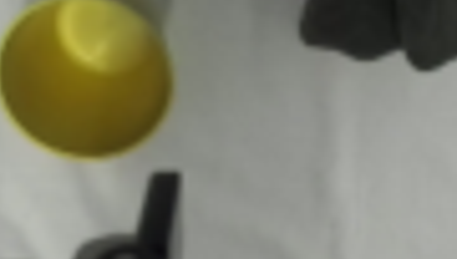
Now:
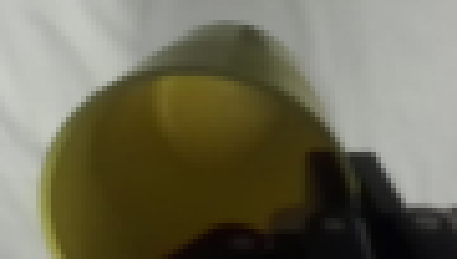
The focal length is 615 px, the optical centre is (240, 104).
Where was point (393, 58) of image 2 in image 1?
[422, 187]
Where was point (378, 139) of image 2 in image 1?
out of view
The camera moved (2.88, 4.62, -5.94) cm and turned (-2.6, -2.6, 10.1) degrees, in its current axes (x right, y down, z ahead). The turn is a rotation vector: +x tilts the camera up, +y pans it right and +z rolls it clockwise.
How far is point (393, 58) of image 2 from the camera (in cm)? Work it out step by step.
In image 1: (422, 187)
Lens distortion: small
Without the rotation = (422, 187) rotated by (2.6, 2.6, -10.1) degrees = (461, 124)
Disparity in x = 461 - 393 = 68 px
Pixels from centre = 461 - 240 = 221 px
Depth = (focal length × move right - pixels from centre × move ahead) / disparity = (615 × 2.88 - 221 × (-5.94)) / 68 = (1771.2 - (-1312.74)) / 68 = 3083.94 / 68 = 45.4 cm
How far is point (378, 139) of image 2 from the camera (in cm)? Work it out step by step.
In image 1: out of view, so can't triangulate
Estimated depth ≈ 47.3 cm
